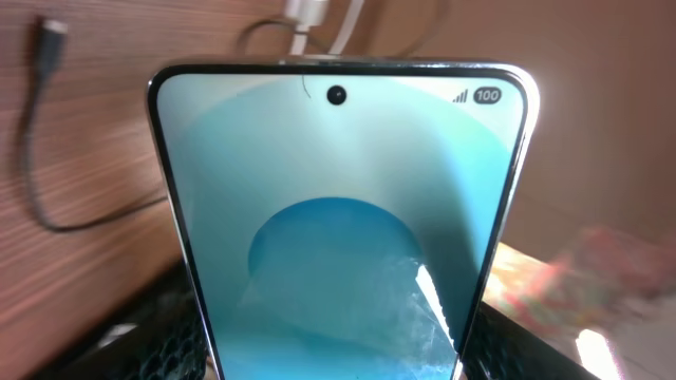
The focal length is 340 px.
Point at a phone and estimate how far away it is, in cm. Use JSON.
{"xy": [341, 163], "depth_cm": 6.9}
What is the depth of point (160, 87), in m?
0.06
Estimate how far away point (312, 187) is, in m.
0.07
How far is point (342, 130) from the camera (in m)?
0.07
